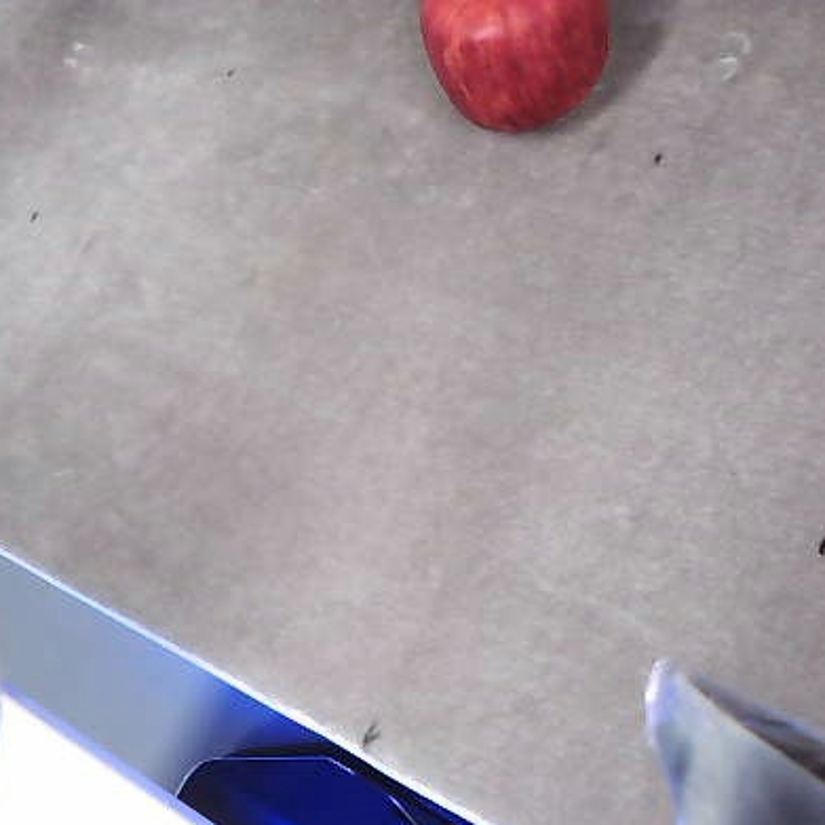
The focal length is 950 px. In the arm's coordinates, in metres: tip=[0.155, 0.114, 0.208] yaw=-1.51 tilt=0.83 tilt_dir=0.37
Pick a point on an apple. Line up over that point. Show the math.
Apple: pixel (513, 55)
Where the gripper would land: (524, 821)
Error right in the picture ≈ 0.023 m
Error up in the picture ≈ 0.262 m
Picture right, in the arm's axes = (cos(yaw), sin(yaw)) = (cos(-1.51), sin(-1.51)) = (0.061, -0.998)
Picture up, in the arm's axes = (-sin(yaw), cos(yaw)) = (0.998, 0.061)
Move = error right × picture right + error up × picture up = 0.023 × (0.061, -0.998) + 0.262 × (0.998, 0.061) = (0.263, -0.007) m
Target = tip + move = (0.155, 0.114) + (0.263, -0.007) = (0.418, 0.107) m
Distance to move = √(0.263² + (-0.007)²) = 0.263 m
Lined up already (within 0.02 m)? 0.263 ≥ 0.02, so no
